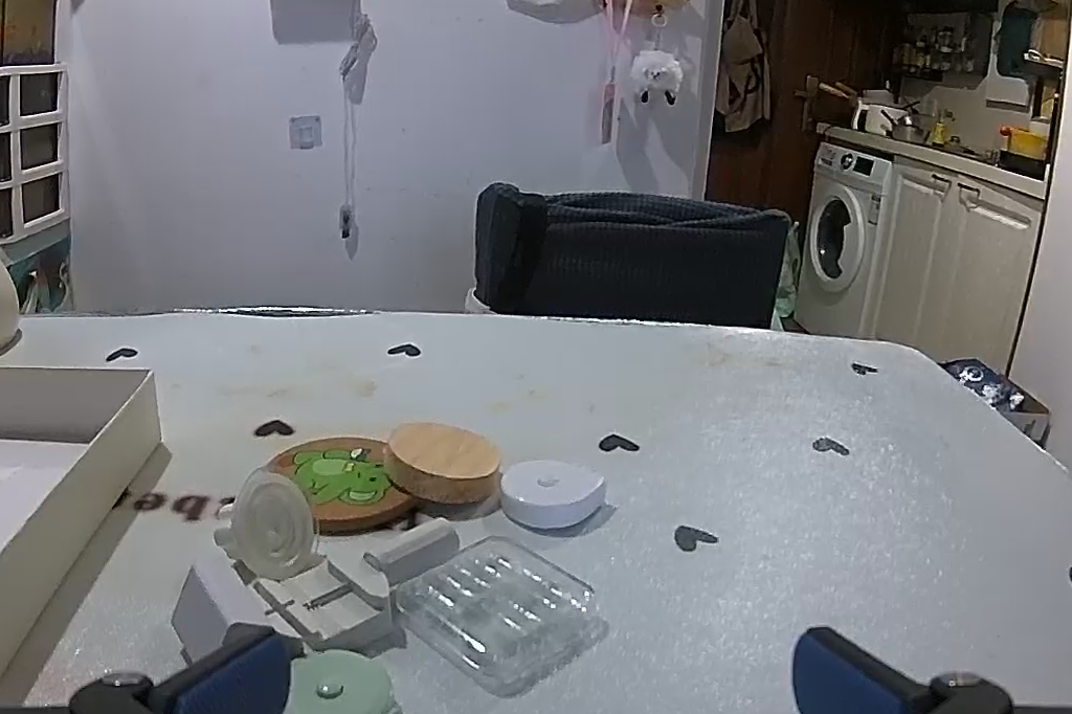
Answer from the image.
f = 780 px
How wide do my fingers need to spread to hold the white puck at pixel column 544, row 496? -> 58 millimetres
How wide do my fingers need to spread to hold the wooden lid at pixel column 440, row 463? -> 64 millimetres
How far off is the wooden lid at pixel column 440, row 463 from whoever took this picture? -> 440 millimetres
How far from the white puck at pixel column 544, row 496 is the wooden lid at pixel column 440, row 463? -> 64 millimetres
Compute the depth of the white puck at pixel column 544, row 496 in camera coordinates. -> 425 millimetres
